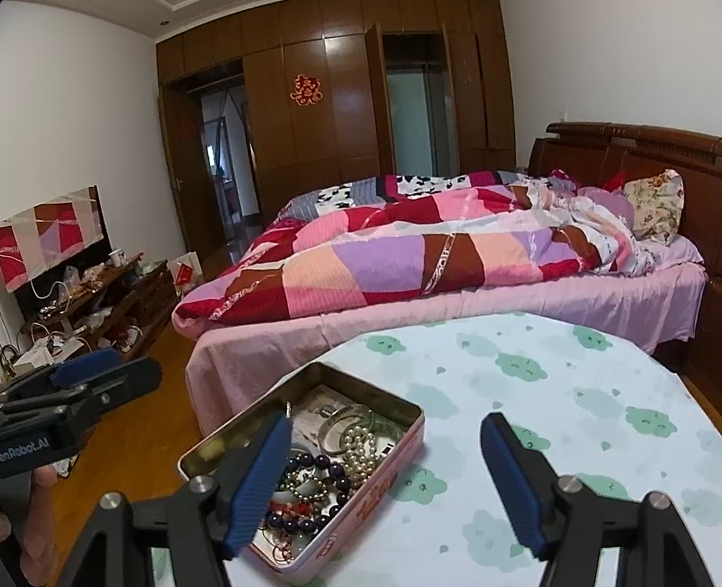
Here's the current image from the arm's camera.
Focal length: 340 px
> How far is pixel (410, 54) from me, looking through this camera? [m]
Roughly 2.983 m
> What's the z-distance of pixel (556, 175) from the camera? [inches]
Roughly 75.8 in
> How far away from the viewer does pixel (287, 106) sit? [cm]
Roughly 282.0 cm
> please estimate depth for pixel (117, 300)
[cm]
Roughly 168.3 cm
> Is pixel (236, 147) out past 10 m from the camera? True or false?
False
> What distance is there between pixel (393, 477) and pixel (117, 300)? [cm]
Roughly 209.7 cm
